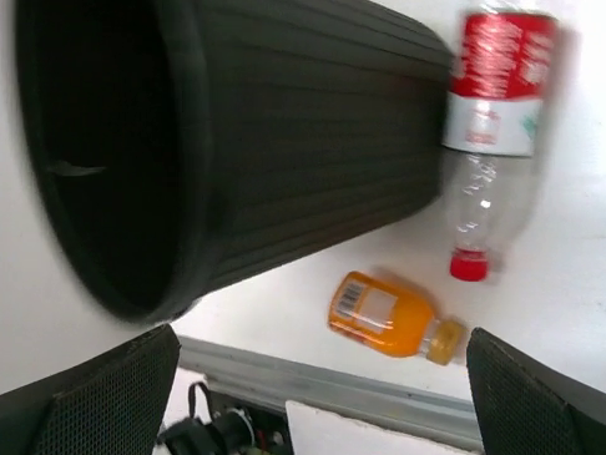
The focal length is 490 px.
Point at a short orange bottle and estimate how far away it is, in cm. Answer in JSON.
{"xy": [382, 314], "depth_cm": 43.8}
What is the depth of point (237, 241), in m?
0.242
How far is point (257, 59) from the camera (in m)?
0.218
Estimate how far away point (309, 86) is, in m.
0.247
